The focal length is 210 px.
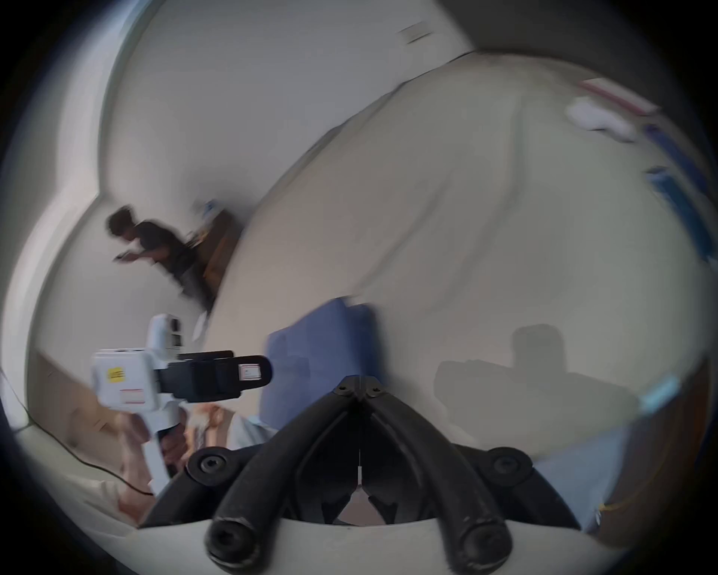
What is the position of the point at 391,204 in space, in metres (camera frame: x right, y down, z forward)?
(0.061, -0.156, 0.378)

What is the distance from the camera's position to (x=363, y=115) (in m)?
0.902

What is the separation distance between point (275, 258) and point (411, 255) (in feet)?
1.590

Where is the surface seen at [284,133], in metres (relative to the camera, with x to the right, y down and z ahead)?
(-0.496, -1.030, 1.123)

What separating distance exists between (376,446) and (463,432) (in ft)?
0.440

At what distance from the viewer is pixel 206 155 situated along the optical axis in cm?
115.4

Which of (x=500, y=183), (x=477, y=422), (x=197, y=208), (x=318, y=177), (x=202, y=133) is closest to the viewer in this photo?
(x=477, y=422)

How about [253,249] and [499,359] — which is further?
[253,249]

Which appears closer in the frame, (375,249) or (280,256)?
(375,249)

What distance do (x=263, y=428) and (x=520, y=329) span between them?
435 millimetres

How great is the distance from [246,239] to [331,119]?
0.925 meters

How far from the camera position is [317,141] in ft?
3.908

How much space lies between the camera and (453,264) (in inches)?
9.52

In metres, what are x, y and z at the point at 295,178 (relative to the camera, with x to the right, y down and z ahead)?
(-0.346, -0.595, 1.032)

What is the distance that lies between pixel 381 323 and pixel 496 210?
0.214m

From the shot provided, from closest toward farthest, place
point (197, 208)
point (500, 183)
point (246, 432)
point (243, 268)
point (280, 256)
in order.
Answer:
point (500, 183) < point (246, 432) < point (280, 256) < point (243, 268) < point (197, 208)

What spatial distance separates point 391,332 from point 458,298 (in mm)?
91

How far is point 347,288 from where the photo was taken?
1.142 feet

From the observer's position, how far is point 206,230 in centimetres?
149.2

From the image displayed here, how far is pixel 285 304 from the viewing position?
46.1 cm

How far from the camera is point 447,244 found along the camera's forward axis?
0.260 m

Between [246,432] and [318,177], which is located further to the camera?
[318,177]

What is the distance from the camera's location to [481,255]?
221 millimetres
